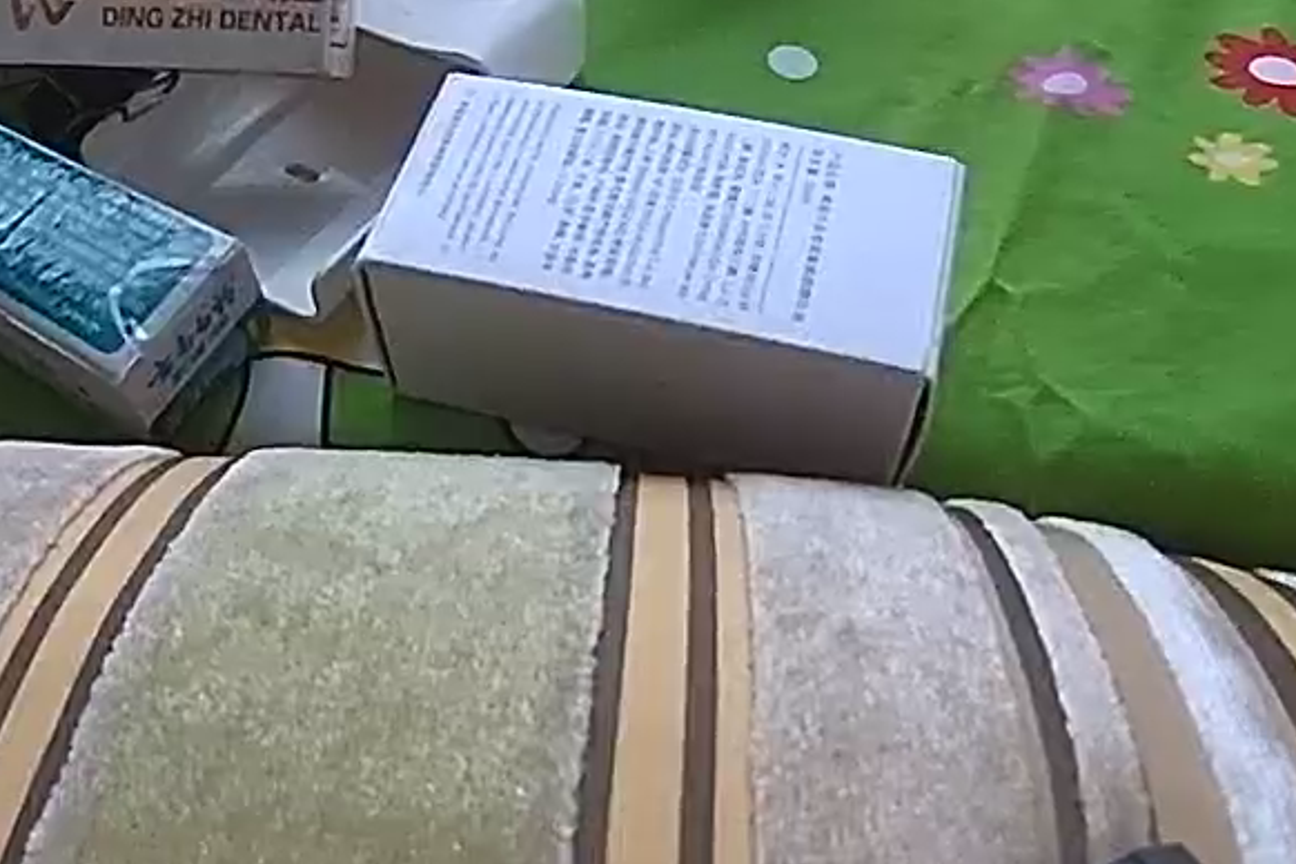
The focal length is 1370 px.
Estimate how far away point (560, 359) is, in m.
0.198
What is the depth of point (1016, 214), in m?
0.233
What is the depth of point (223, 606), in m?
0.148
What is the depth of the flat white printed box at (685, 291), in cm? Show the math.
Physical span ≈ 8.3 cm
Edge pixels: (370, 236), (945, 337)
Apparent span = √((945 − 370)² + (337 − 236)²) = 584 px
Distance from the camera = focal length × physical span ÷ apparent span = 1370 × 8.3 ÷ 584 = 19.5 cm
